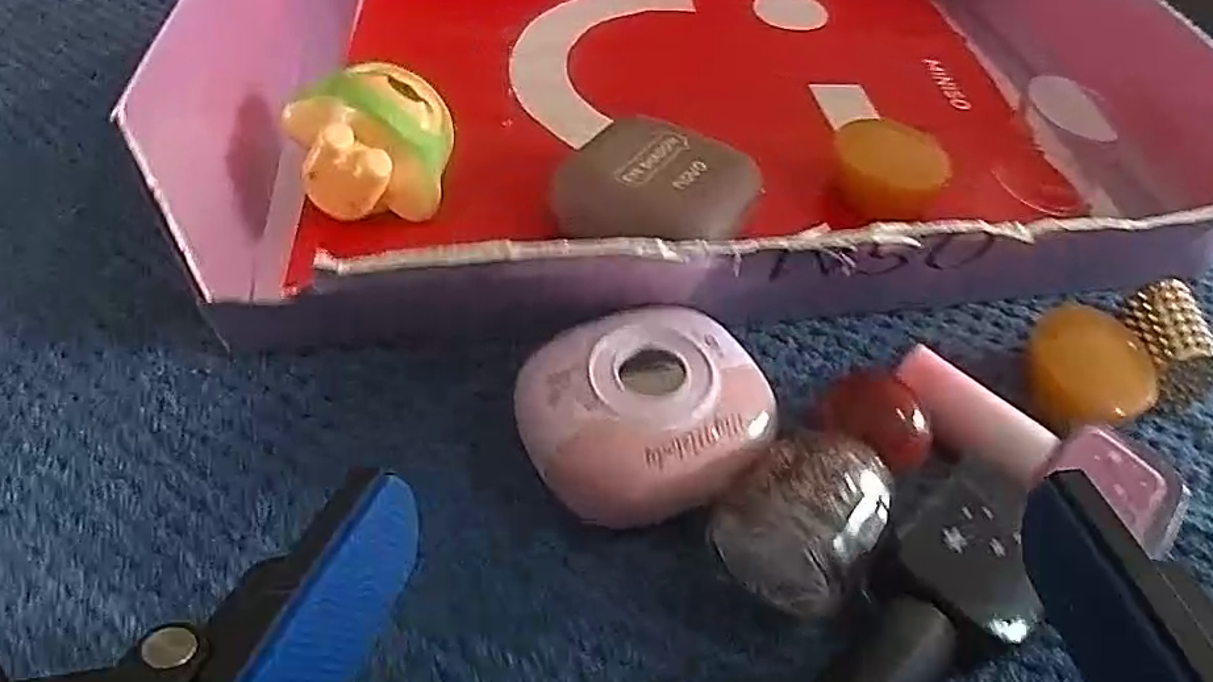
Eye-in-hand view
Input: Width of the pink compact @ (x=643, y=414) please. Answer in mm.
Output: 50 mm.
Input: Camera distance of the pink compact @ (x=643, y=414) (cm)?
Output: 15.1 cm.
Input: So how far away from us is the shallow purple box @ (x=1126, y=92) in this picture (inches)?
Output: 11.4 in.
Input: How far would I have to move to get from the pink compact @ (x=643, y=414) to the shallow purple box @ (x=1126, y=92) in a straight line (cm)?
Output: 24.5 cm.
